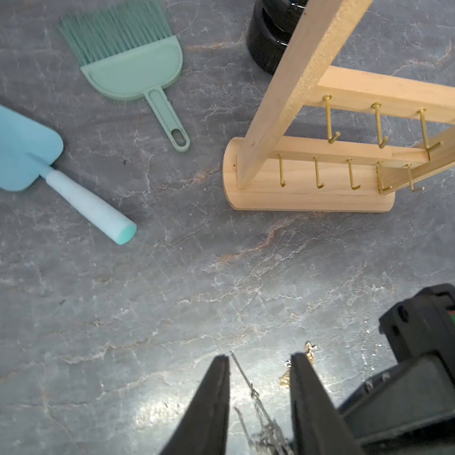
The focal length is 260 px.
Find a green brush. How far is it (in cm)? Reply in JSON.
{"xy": [123, 41], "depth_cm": 31.6}
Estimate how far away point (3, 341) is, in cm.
24.5
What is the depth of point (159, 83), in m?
0.319
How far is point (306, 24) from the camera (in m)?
0.137
